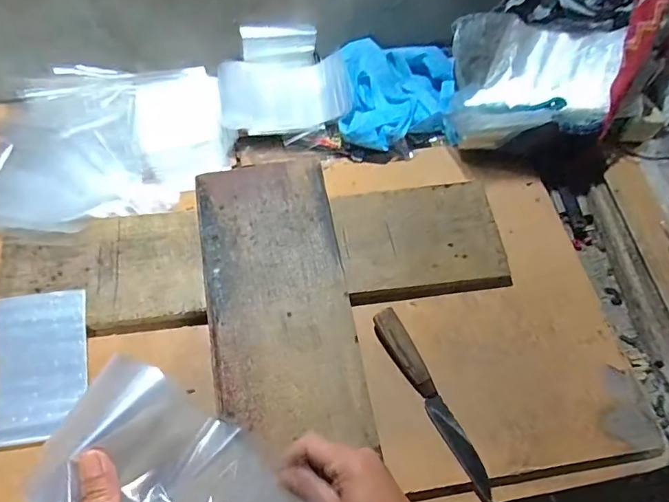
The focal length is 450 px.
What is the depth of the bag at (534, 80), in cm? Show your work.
Edge pixels: (451, 50), (624, 50)
True size parallel to the image plane ≈ 25.9 cm
Size in pixels = 624 - 451 = 173 px
Distance = focal length * true size / size in pixels = 450 * 25.9 / 173 = 67.4 cm
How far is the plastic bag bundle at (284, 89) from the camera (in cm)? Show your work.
Edge pixels: (220, 101), (350, 91)
True size parallel to the image plane ≈ 20.4 cm
Size in pixels = sqrt((350 - 220)^2 + (101 - 91)^2) = 130 px
Distance = focal length * true size / size in pixels = 450 * 20.4 / 130 = 70.6 cm
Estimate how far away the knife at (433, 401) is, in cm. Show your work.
Edge pixels: (379, 312), (492, 501)
True size parallel to the image plane ≈ 27.5 cm
Size in pixels = sqrt((492 - 379)^2 + (501 - 312)^2) = 220 px
Distance = focal length * true size / size in pixels = 450 * 27.5 / 220 = 56.2 cm
